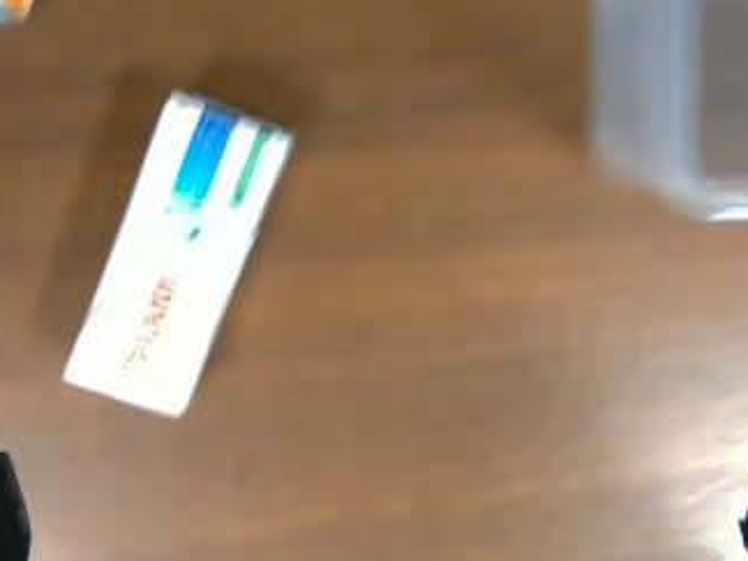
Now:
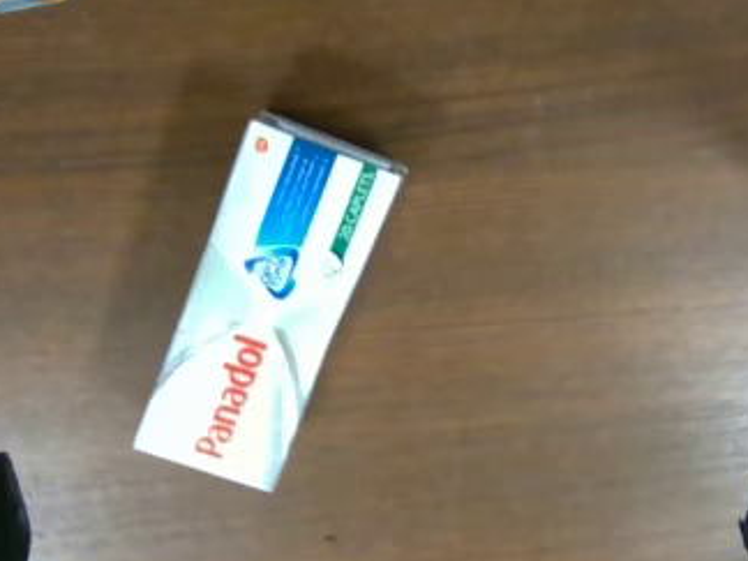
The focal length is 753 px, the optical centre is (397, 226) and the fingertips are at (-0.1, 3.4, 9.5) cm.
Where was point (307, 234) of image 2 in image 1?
[212, 186]
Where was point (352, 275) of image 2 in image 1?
[249, 224]
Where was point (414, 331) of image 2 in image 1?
[305, 286]
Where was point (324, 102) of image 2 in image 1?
[231, 95]
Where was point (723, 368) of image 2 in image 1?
[565, 322]
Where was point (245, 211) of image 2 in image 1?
[163, 167]
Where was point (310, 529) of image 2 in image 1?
[221, 468]
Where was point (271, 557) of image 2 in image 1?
[186, 493]
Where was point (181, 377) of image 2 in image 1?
[105, 311]
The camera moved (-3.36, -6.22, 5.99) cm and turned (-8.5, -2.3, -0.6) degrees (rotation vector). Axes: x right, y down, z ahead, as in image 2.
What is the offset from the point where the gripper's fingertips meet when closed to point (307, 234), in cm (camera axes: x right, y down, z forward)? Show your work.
Same point in image 1: (212, 186)
Lens distortion: small
With the camera's turn undone = (212, 186) rotated by (8.5, 2.3, 0.6) degrees = (242, 71)
Shift in y = 71 - 234 = -163 px
Pixels from centre = 71 - 226 = -155 px
Depth = (focal length * move down - pixels from centre * move ahead) / shift = (753 * (-6.22) - (-155) * 5.99) / (-163) = (-4683.66 - (-928.45)) / (-163) = -3755.21 / (-163) = 23.0 cm
Right of the camera = (x - centre x) * depth / focal length = (307 - 397) * 23.0 / 753 = -2.7 cm
Down from the camera = (y - centre y) * depth / focal length = (234 - 226) * 23.0 / 753 = 0.2 cm
From the fingertips = (right, down, depth) - fingertips = (-2.7, 0.2, 23.0) - (-0.1, 3.4, 9.5) = (-2.6, -3.2, 13.5) cm
Between the fingers? no
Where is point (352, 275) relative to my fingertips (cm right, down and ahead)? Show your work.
Same point in image 1: (249, 224)
Lens distortion: small
With the camera's turn undone = (249, 224) rotated by (8.5, 2.3, 0.6) degrees = (279, 110)
Shift in y = 110 - 275 = -165 px
Pixels from centre = 110 - 226 = -116 px
Depth = (focal length * move down - pixels from centre * move ahead) / shift = (753 * (-6.22) - (-116) * 5.99) / (-165) = (-4683.66 - (-694.84)) / (-165) = -3988.82 / (-165) = 24.2 cm
Right of the camera = (x - centre x) * depth / focal length = (352 - 397) * 24.2 / 753 = -1.4 cm
Down from the camera = (y - centre y) * depth / focal length = (275 - 226) * 24.2 / 753 = 1.6 cm
From the fingertips = (right, down, depth) - fingertips = (-1.4, 1.6, 24.2) - (-0.1, 3.4, 9.5) = (-1.3, -1.8, 14.7) cm
Between the fingers? no
